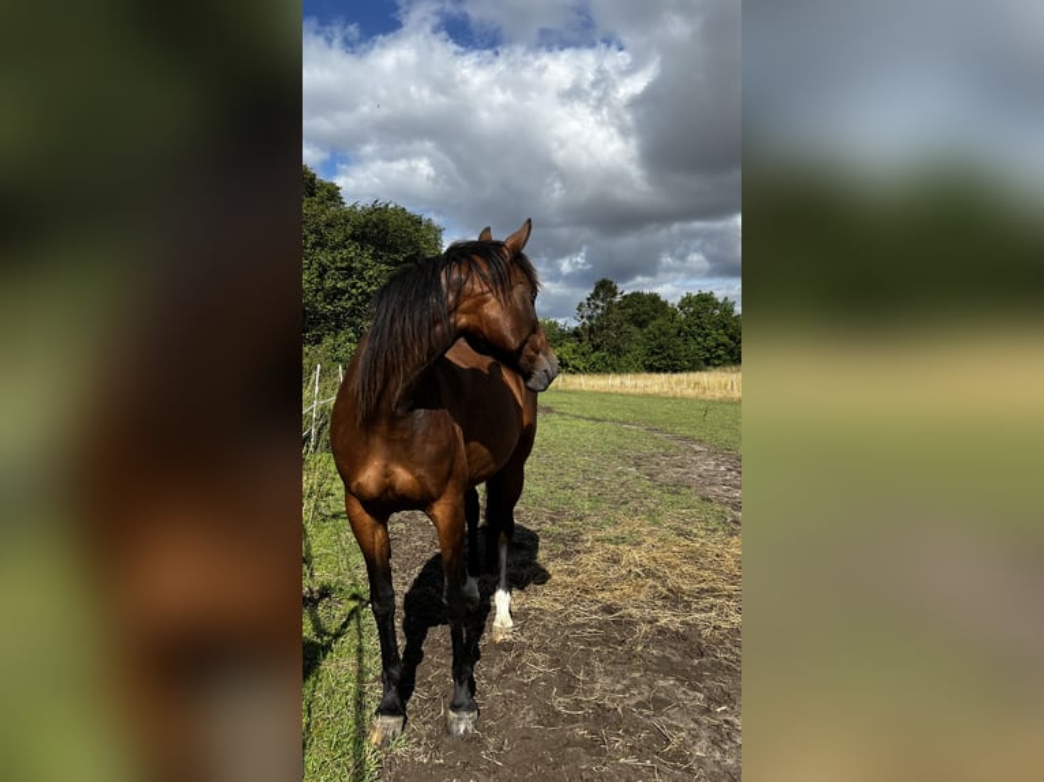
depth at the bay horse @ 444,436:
2.64 meters
